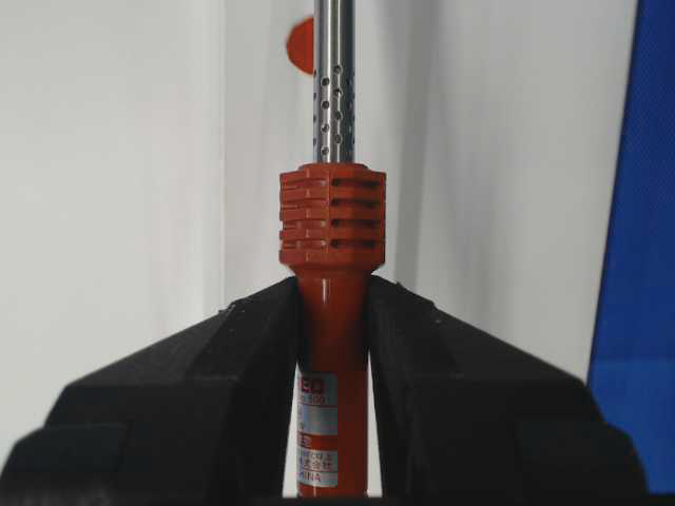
Report the point-to-point distance between the spot at column 168, row 208 and the spot at column 199, row 142. Answer in centimetres. roughly 2.4 cm
More than 6.9 cm between the camera and the iron? (yes/no)
Write can't see it for anything that's not in the picture. yes
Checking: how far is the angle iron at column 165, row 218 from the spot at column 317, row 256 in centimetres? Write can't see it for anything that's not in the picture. can't see it
